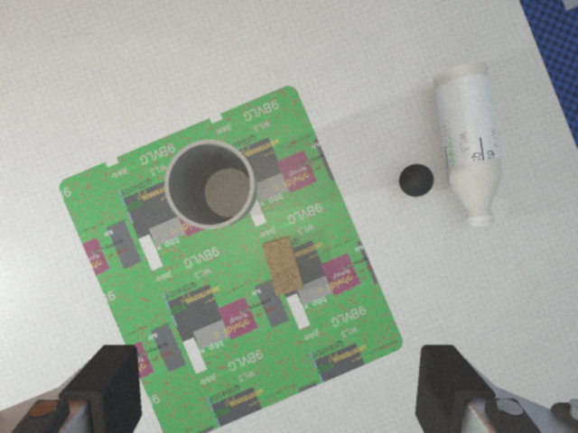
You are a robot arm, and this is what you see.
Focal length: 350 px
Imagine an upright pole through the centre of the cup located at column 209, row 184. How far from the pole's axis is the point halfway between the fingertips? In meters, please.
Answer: around 0.106 m
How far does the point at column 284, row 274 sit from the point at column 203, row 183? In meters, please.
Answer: around 0.158 m
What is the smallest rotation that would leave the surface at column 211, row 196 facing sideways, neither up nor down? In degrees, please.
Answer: around 90°
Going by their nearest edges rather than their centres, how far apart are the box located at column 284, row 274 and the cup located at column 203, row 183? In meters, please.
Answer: around 0.042 m
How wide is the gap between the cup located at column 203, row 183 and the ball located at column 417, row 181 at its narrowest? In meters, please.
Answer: around 0.183 m
